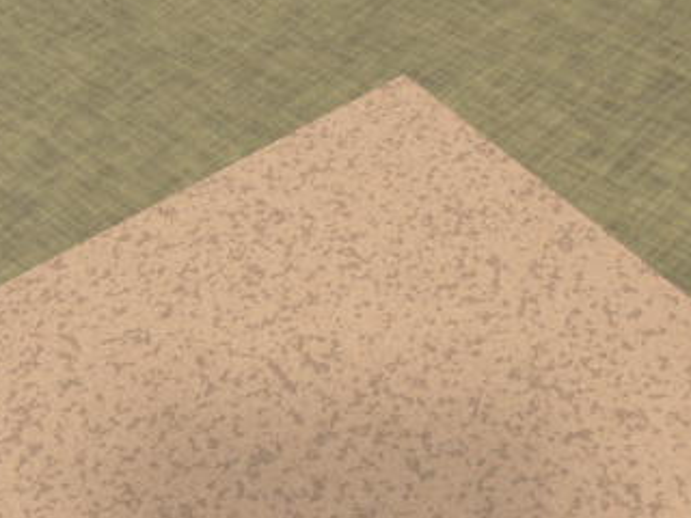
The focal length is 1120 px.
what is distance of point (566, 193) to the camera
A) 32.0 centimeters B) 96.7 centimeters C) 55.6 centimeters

A

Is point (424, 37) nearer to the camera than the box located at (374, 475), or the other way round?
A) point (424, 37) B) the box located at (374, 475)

B

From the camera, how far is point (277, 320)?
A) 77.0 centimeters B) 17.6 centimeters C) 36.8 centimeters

B

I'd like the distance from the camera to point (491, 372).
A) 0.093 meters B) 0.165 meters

B

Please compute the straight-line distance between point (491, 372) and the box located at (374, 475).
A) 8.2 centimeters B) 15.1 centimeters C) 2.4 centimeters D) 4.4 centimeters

C

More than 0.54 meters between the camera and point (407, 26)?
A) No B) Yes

A

